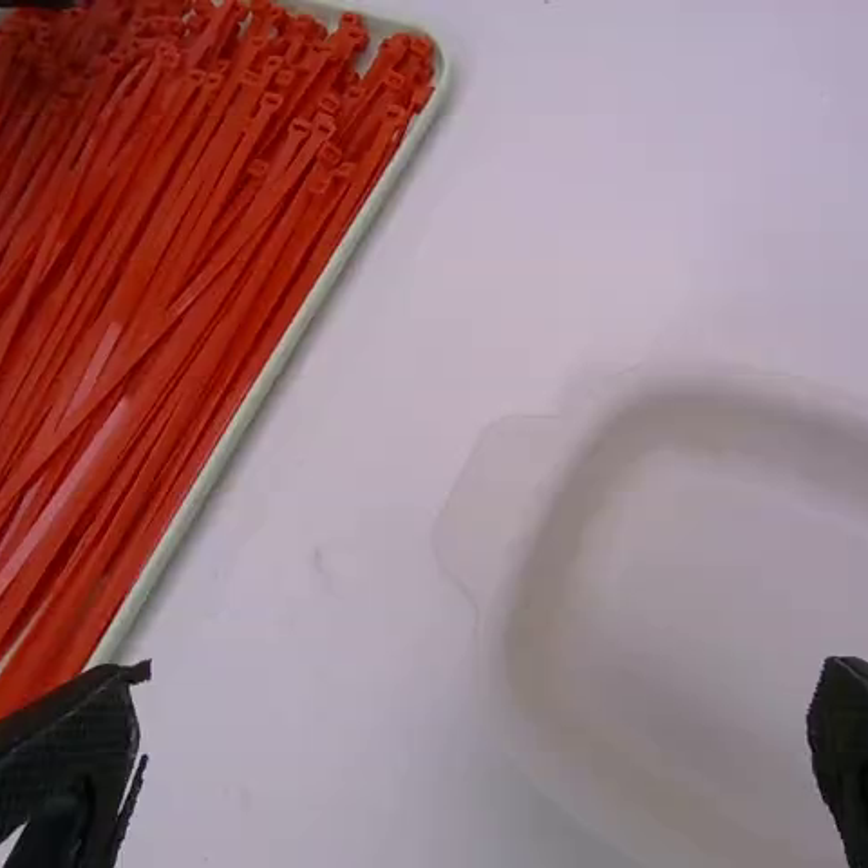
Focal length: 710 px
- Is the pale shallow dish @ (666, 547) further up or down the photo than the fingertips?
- up
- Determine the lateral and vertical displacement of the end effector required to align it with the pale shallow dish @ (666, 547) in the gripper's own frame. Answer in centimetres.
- 6.6 cm to the right, then 6.8 cm down
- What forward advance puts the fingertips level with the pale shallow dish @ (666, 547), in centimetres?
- roughly 13.7 cm
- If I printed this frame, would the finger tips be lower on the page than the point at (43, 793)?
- no
